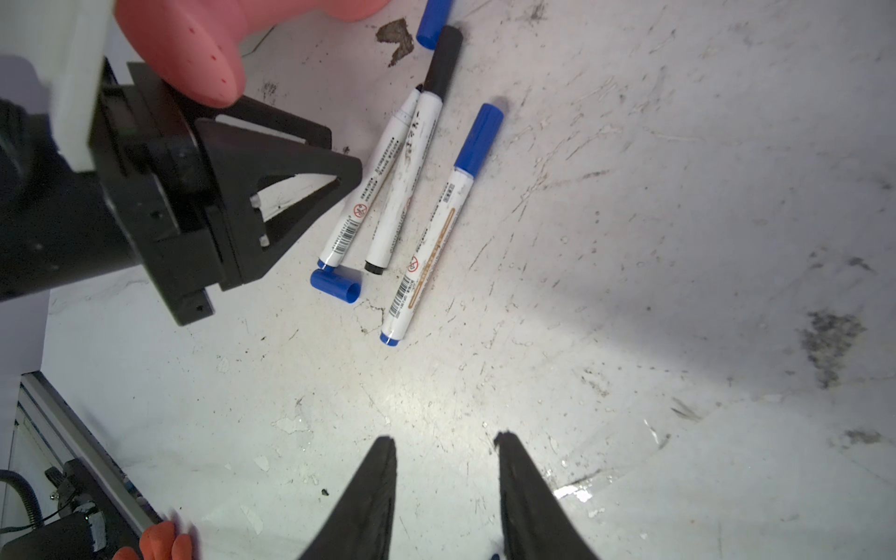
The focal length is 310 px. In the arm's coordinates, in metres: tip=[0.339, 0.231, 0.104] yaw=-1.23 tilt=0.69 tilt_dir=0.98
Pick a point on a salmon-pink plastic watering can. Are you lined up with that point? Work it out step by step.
Salmon-pink plastic watering can: at (185, 36)
Going straight down, the gripper lands at: (507, 381)
Offset right in the image ≈ -0.091 m
Offset up in the image ≈ 0.134 m
Image right, in the arm's axes = (cos(yaw), sin(yaw)) = (cos(-1.23), sin(-1.23)) = (0.334, -0.942)
Image up, in the arm's axes = (-sin(yaw), cos(yaw)) = (0.942, 0.334)
Move = offset right × image right + offset up × image up = -0.091 × (0.334, -0.942) + 0.134 × (0.942, 0.334) = (0.096, 0.130) m
Goal = tip + move = (0.339, 0.231) + (0.096, 0.130) = (0.435, 0.361) m
Distance to move = √(0.096² + 0.130²) = 0.162 m
Lined up (within 0.02 m)? 0.162 ≥ 0.02, so no
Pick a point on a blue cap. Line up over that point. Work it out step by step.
Blue cap: at (471, 158)
Going straight down, the gripper lands at: (507, 381)
Offset right in the image ≈ -0.014 m
Offset up in the image ≈ 0.111 m
Image right, in the arm's axes = (cos(yaw), sin(yaw)) = (cos(-1.23), sin(-1.23)) = (0.334, -0.942)
Image up, in the arm's axes = (-sin(yaw), cos(yaw)) = (0.942, 0.334)
Move = offset right × image right + offset up × image up = -0.014 × (0.334, -0.942) + 0.111 × (0.942, 0.334) = (0.100, 0.050) m
Goal = tip + move = (0.339, 0.231) + (0.100, 0.050) = (0.439, 0.281) m
Distance to move = √(0.100² + 0.050²) = 0.112 m
Lined up before the move (within 0.02 m)? 0.112 ≥ 0.02, so no
